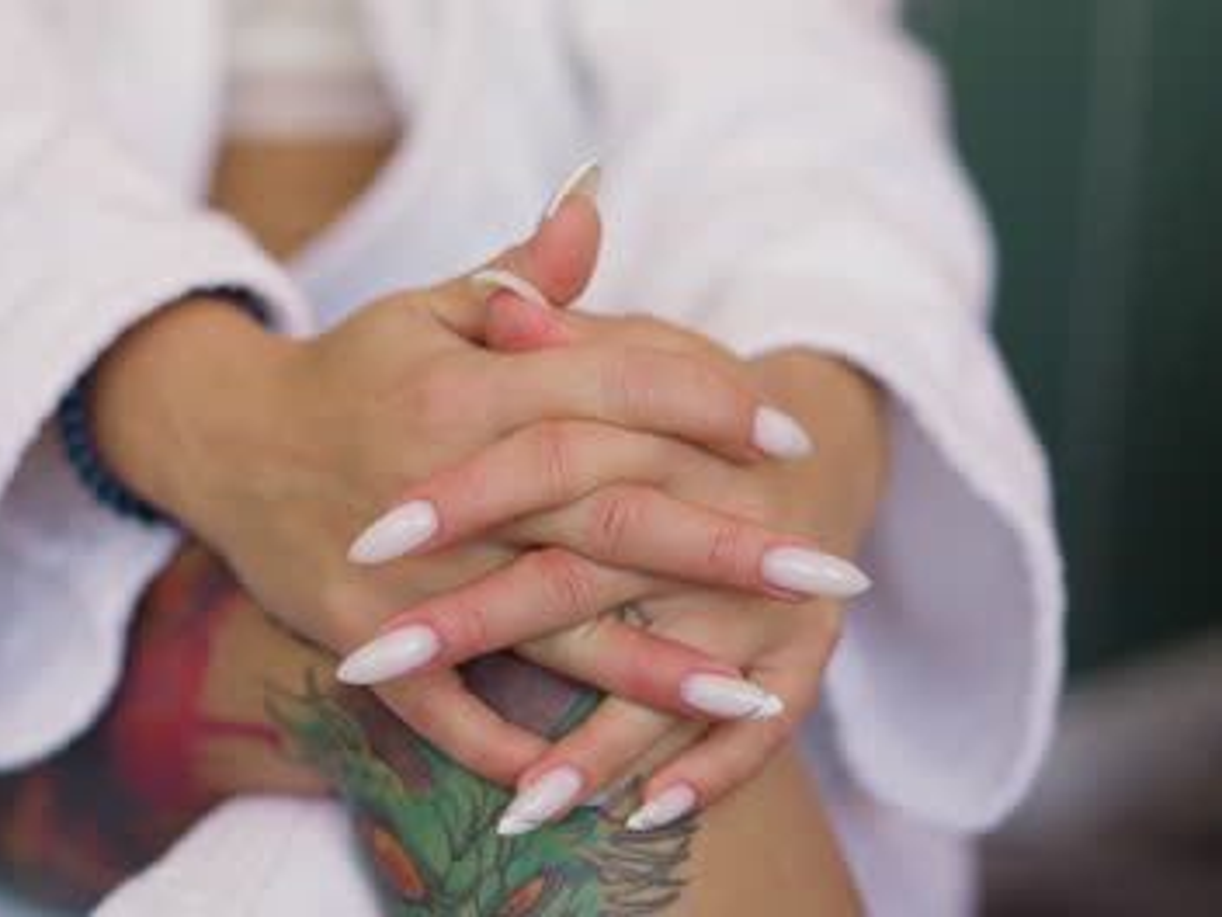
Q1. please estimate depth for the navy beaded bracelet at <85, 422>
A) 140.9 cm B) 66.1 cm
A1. B) 66.1 cm

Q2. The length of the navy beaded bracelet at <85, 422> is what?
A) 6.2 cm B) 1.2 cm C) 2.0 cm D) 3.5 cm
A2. A) 6.2 cm

